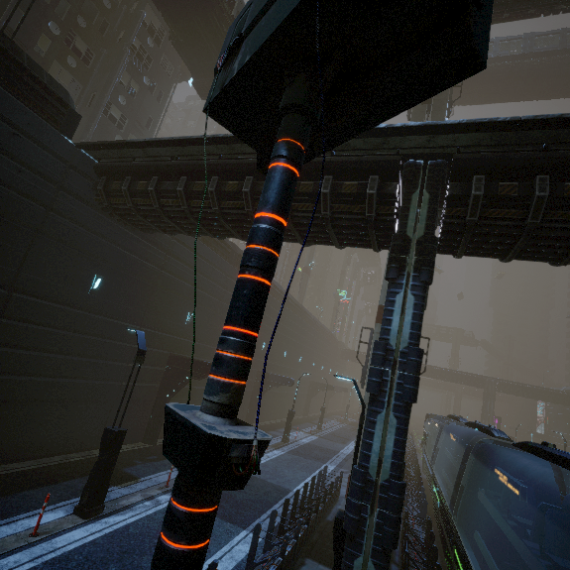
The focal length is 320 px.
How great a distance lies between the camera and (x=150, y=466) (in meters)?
14.3

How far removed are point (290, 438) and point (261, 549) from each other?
58.9 ft

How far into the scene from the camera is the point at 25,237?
11.7 meters

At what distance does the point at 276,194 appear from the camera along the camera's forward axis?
252cm

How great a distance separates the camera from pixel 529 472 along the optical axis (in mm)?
9158

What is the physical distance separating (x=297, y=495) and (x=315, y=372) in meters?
37.1

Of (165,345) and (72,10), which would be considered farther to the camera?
(72,10)

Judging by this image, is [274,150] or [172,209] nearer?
[274,150]

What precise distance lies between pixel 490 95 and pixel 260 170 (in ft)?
150

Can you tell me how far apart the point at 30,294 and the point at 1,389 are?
3.38 meters

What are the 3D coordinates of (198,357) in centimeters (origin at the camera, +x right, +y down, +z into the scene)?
(-576, 491, 2146)

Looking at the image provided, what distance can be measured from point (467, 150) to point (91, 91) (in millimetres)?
26595

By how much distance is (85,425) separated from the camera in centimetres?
1452

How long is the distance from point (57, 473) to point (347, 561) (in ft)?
36.4

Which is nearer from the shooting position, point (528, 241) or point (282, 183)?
point (282, 183)

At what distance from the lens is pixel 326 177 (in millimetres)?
9445

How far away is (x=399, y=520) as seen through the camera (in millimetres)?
6564

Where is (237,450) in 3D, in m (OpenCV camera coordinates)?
(-0.27, 0.95, 1.79)

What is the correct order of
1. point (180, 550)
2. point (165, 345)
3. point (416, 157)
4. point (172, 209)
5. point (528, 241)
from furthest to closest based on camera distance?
point (165, 345) > point (172, 209) > point (416, 157) > point (528, 241) > point (180, 550)

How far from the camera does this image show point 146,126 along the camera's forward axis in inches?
1155

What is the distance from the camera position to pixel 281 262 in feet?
184

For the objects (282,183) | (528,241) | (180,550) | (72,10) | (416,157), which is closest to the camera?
(180,550)

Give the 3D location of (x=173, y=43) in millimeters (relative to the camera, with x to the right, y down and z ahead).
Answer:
(-7995, -17519, 24014)
